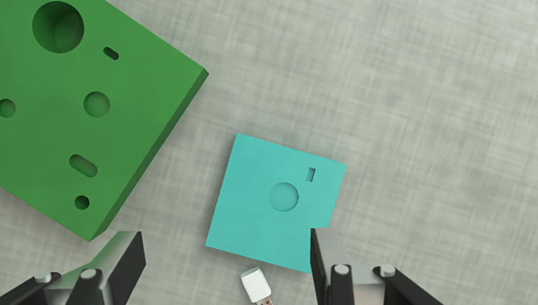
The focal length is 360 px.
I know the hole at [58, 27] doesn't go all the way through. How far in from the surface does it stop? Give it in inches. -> 1
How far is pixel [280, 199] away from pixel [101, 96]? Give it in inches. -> 6
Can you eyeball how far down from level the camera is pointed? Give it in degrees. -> 85
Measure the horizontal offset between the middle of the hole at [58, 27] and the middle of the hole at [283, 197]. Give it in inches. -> 8
